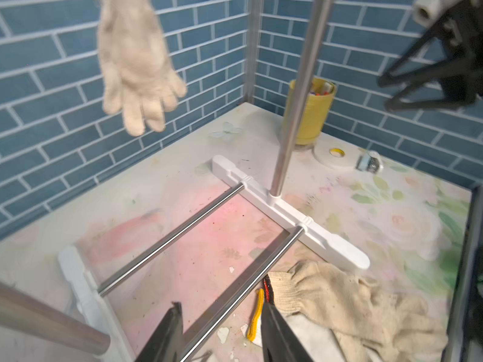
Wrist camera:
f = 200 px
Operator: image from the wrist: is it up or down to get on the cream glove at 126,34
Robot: up
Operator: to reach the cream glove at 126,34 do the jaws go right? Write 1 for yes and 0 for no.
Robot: 0
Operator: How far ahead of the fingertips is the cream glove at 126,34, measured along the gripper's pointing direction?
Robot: 15.3 cm
